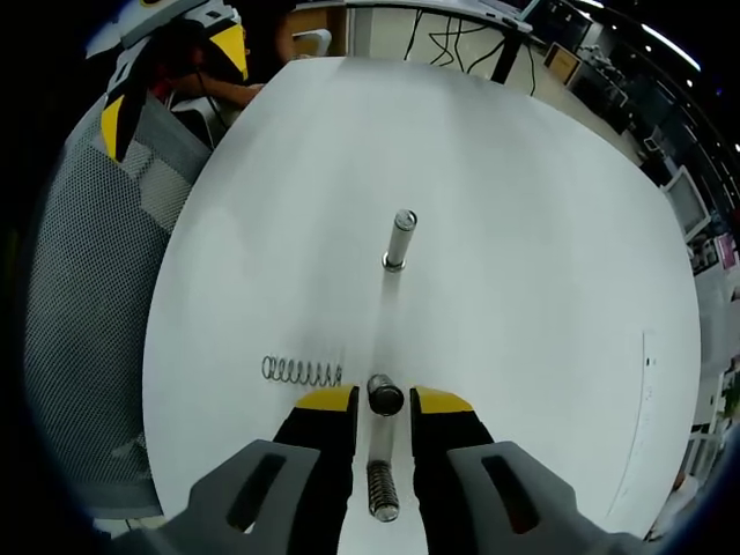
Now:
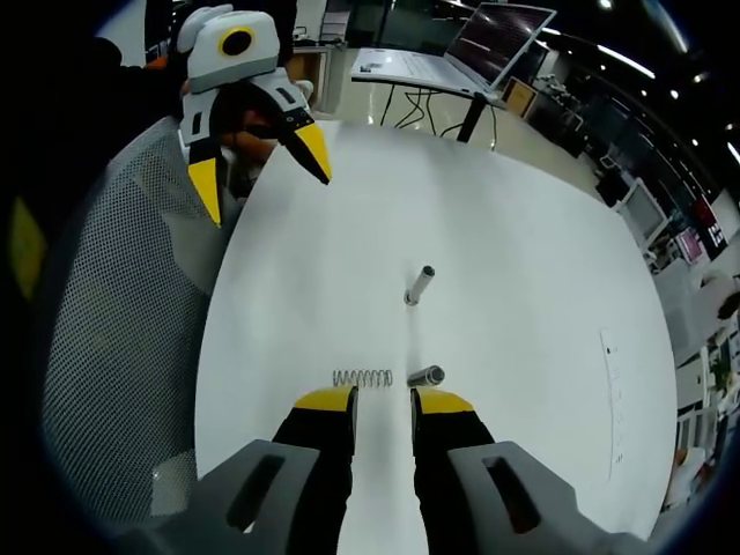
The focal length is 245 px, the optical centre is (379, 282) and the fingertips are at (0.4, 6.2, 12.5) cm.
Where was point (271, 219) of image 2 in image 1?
[240, 168]
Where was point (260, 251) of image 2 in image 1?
[222, 207]
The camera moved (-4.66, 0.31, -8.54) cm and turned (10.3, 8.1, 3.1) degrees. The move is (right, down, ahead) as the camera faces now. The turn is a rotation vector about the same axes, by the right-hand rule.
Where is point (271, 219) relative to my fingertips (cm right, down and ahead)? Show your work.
Same point in image 1: (240, 168)
Lens distortion: too large to triangulate
Estimated depth: about 28.3 cm
Right of the camera: about -13.8 cm
Down from the camera: about -8.1 cm
From the fingertips = (right, down, depth) - fingertips = (-13.8, -8.1, 28.3) - (0.4, 6.2, 12.5) = (-14.2, -14.3, 15.8) cm
Between the fingers? no
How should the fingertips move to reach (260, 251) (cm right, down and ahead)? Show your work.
Same point in image 1: (222, 207)
Lens distortion: too large to triangulate
Estimated depth: about 25.8 cm
Right of the camera: about -13.7 cm
Down from the camera: about -3.6 cm
From the fingertips = (right, down, depth) - fingertips = (-13.7, -3.6, 25.8) - (0.4, 6.2, 12.5) = (-14.1, -9.8, 13.3) cm
Between the fingers? no
